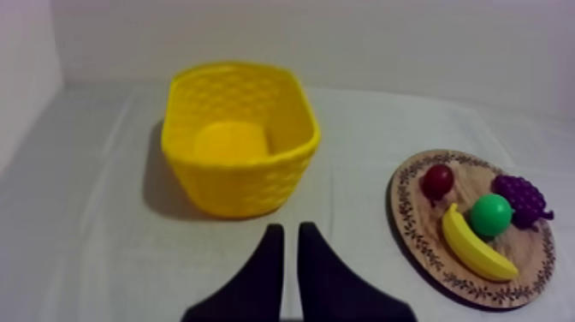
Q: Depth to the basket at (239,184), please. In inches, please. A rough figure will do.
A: Roughly 15 in from the viewpoint.
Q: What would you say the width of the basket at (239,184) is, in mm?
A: 183 mm wide.
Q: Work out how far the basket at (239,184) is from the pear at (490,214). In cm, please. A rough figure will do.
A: ~36 cm
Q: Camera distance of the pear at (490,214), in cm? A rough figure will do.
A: I'd say 42 cm.
